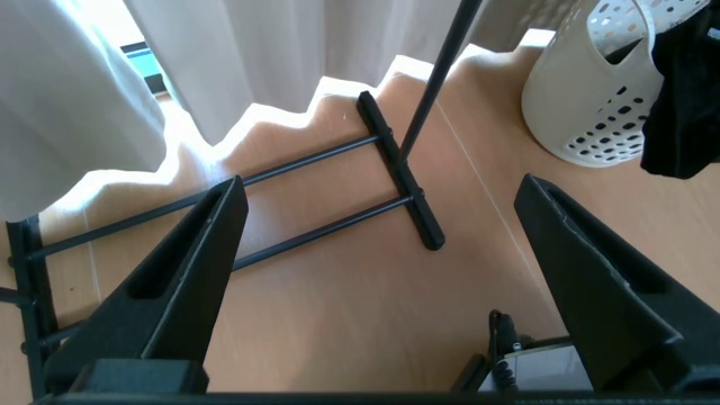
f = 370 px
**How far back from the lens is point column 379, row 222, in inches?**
About 31.8 in

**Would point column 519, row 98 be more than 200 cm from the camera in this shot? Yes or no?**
No

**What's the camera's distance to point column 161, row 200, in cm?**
About 77.9 cm

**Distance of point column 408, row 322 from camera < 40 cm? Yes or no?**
No

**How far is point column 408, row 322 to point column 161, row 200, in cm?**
About 57.4 cm

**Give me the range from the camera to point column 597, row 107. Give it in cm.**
About 70.6 cm

